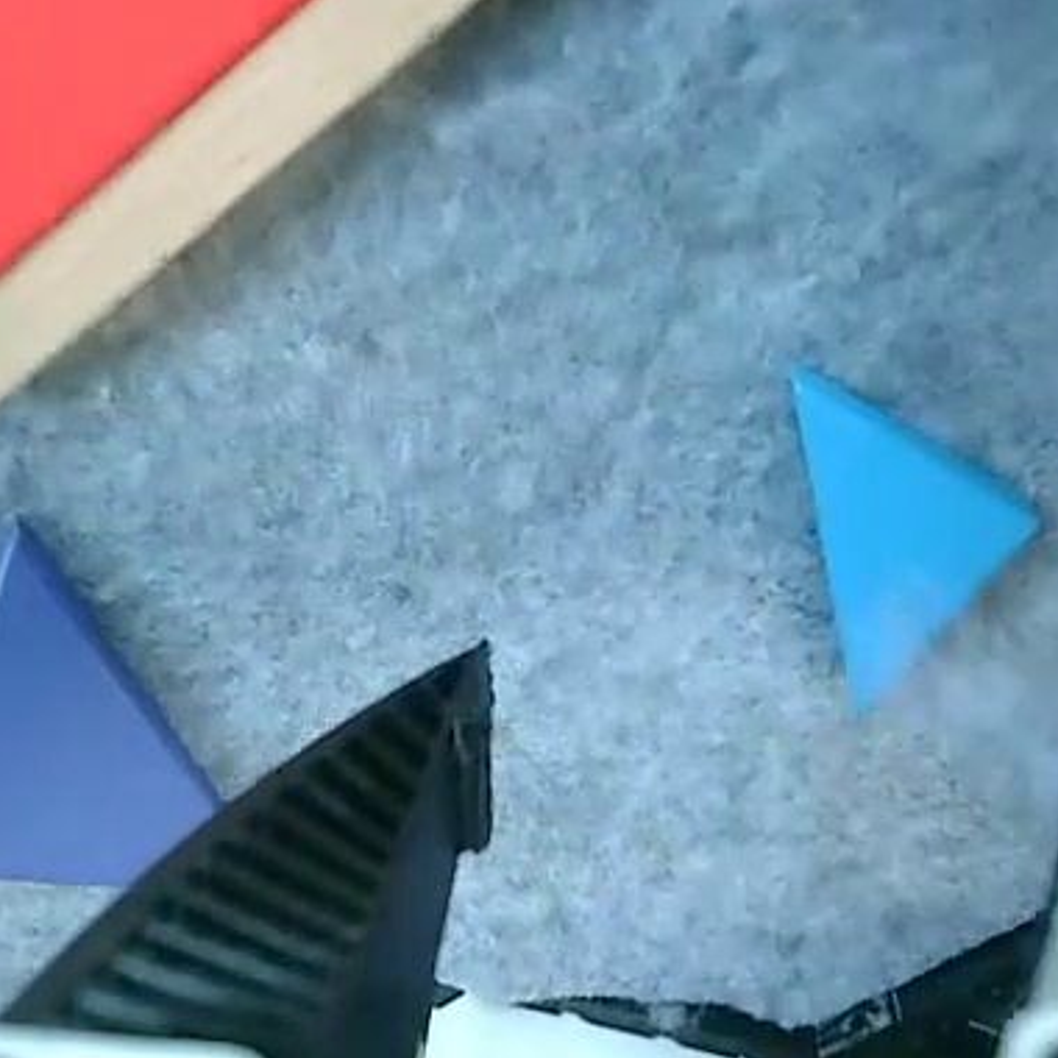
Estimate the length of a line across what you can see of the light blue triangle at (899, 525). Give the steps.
Physical size: about 2.5 cm
Edge pixels: (820, 540), (1031, 502)
Size in pixels = sqrt((1031 - 820)^2 + (540 - 502)^2) = 214 px
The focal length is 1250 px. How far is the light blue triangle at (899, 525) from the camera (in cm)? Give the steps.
Distance from the camera = focal length * physical size / size in pixels = 1250 * 2.5 / 214 = 14.6 cm
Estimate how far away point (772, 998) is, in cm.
19.3
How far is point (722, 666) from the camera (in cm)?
16.5
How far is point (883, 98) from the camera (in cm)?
13.0
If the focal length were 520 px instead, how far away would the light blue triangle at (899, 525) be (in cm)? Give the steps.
Distance from the camera = focal length * physical size / size in pixels = 520 * 2.5 / 214 = 6.1 cm
